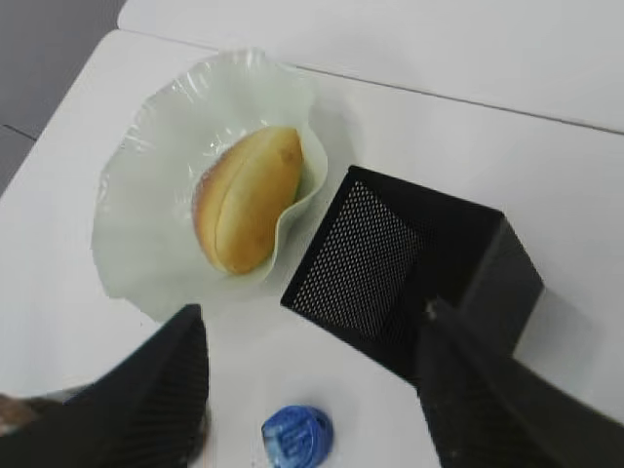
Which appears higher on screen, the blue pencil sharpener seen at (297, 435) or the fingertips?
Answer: the fingertips
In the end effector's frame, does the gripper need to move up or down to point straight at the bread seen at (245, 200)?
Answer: down
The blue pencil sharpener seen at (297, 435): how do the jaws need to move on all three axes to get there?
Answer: left: 0.5 centimetres / down: 15.7 centimetres / forward: 10.1 centimetres
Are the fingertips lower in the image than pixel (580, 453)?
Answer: no
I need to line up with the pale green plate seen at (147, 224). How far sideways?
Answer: left: 13.3 centimetres
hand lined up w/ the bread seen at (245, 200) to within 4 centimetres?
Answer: no
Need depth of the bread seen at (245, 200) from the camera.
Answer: approximately 30.3 centimetres
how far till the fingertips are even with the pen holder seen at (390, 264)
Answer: approximately 12.8 centimetres
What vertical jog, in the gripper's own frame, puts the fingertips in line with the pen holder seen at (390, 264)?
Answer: down: 6.0 centimetres
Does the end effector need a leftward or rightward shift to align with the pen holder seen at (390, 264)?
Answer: right
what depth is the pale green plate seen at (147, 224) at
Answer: approximately 40.8 centimetres
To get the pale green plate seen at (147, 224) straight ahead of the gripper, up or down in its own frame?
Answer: down
